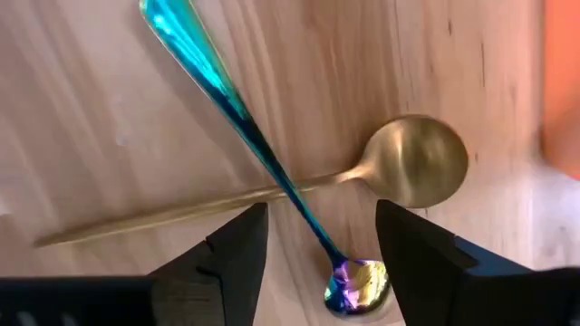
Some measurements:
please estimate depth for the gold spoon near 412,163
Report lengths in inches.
4.6 inches

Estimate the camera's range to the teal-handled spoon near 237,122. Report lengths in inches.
4.4 inches

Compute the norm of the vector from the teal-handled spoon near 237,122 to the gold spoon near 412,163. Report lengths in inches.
2.8 inches

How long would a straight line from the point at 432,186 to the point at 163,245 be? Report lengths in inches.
4.6 inches

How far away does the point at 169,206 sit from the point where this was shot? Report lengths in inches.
4.8 inches

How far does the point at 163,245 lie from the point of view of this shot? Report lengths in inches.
5.0 inches

